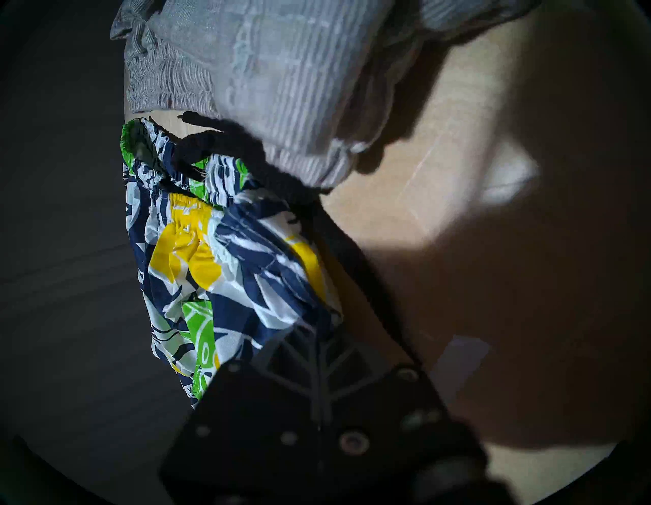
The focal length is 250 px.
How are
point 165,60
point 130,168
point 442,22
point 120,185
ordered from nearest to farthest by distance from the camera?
point 442,22
point 165,60
point 130,168
point 120,185

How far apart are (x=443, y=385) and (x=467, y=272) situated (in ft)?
0.14

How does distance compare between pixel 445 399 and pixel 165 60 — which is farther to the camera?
pixel 165 60

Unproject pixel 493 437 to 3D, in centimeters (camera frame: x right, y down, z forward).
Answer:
(6.0, 6.5, 7.1)

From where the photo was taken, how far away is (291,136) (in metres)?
0.04

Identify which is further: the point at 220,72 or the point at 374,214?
the point at 374,214

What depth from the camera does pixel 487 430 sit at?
72 millimetres

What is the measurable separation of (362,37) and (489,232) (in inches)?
2.10

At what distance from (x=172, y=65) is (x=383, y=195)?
0.463ft

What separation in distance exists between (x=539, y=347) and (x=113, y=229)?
1.11m

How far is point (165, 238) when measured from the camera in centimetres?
17.4

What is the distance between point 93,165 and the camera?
0.68 meters

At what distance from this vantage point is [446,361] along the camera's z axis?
78mm

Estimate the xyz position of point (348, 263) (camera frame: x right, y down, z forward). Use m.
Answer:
(0.010, 0.005, 0.094)

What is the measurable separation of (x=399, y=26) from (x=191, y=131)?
16.2 cm

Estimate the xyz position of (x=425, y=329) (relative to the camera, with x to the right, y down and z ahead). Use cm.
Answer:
(3.5, 2.6, 8.0)

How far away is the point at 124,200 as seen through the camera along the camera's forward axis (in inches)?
31.42

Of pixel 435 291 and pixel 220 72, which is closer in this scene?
pixel 220 72

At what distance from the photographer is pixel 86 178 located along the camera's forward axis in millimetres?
672

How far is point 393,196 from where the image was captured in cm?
7.6

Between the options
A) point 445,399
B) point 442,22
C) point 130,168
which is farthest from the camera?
point 130,168

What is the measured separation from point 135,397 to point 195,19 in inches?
66.47

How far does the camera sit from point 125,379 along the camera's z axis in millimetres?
1060
